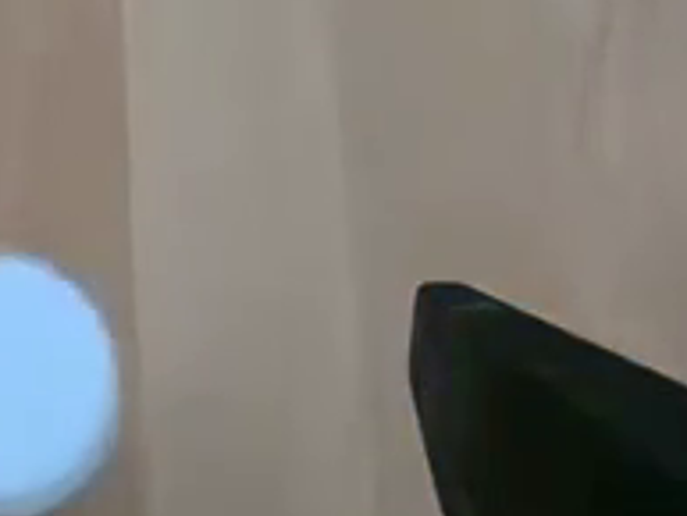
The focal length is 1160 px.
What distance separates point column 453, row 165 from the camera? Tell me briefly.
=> Point column 453, row 165 sits about 10 in away.
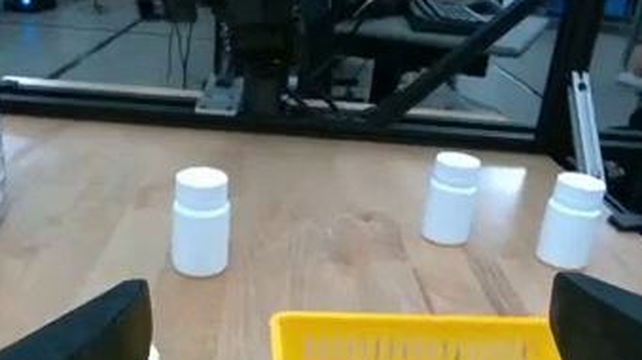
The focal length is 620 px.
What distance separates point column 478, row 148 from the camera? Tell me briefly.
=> Point column 478, row 148 sits about 30 in away.
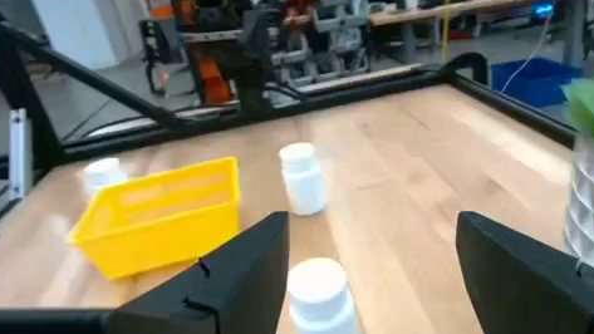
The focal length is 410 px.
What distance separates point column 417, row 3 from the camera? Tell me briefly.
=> Point column 417, row 3 sits about 89 in away.
